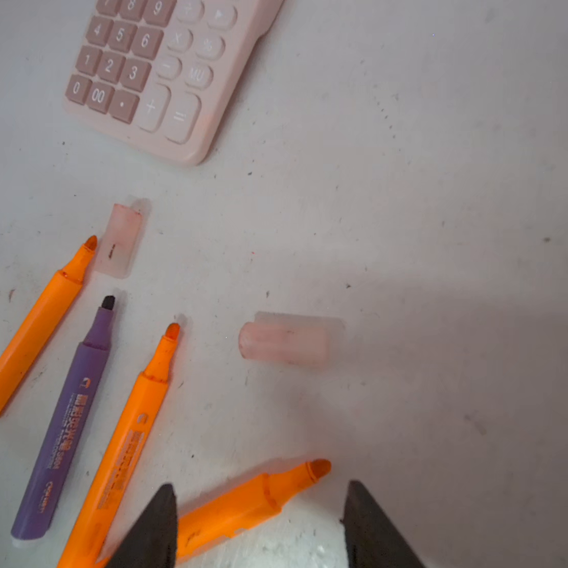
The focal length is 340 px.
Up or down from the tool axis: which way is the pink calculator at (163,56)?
Shift up.

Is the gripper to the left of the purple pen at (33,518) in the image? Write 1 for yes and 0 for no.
0

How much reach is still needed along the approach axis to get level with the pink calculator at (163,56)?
15.7 cm from the fingertips.

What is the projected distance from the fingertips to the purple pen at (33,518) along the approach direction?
4.7 cm along the approach axis.

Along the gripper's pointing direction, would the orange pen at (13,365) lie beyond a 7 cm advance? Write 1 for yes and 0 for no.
1

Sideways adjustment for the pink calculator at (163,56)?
Probably 4.5 cm left.

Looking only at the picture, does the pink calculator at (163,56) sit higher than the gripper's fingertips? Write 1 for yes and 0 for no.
1.

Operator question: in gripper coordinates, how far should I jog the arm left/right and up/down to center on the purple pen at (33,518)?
The sideways and vertical offset from the gripper's axis to the purple pen at (33,518) is 10.7 cm left and 7.7 cm down.

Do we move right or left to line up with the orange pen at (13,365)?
Left!

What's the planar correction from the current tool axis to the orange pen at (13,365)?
It's 13.3 cm left and 2.8 cm down in the gripper's frame.

